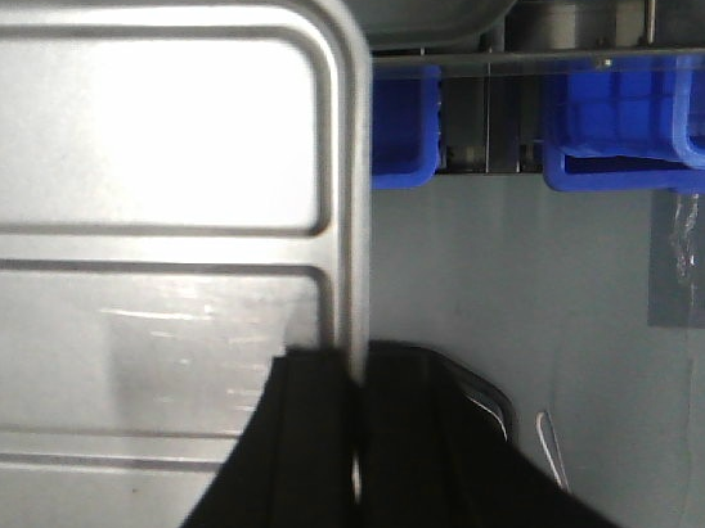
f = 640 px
Estimate depth: the point at 628,326. Give it in centimetres. Number only.
103.8

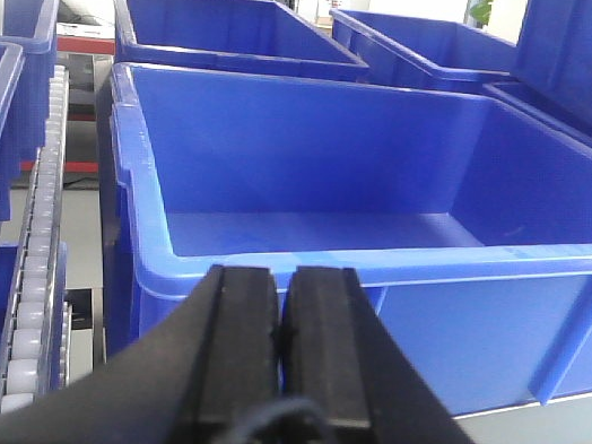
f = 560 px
Estimate depth: the point at 53,382. Give it in centimetres. Number only.
48.8

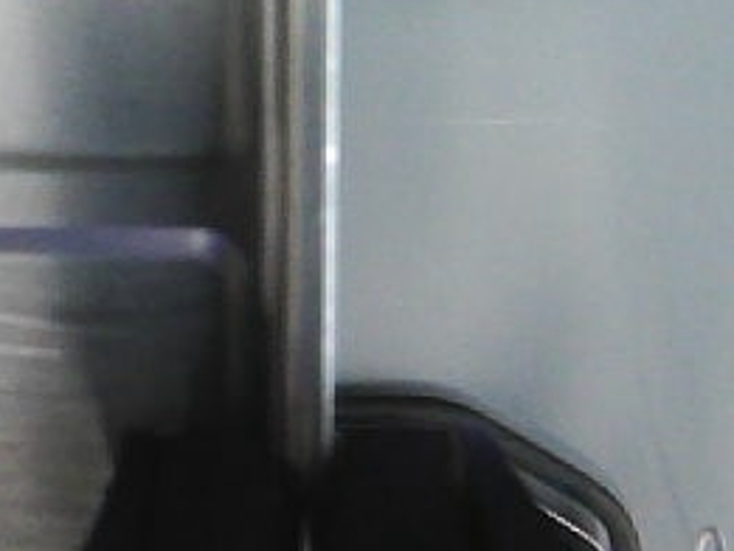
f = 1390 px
Estimate depth: the point at 40,108. Give it in centimetres. Number only.
11.9

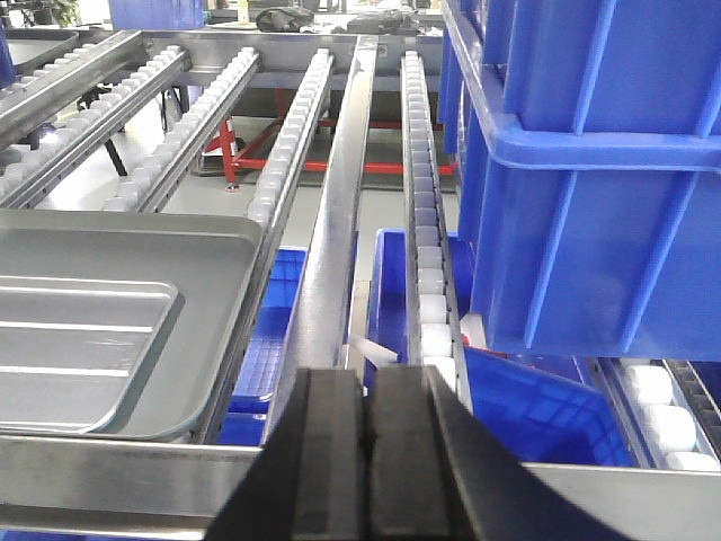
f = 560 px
Estimate depth: the ribbed blue crate at 586,170. Give it in centimetres. Number only.
31.5

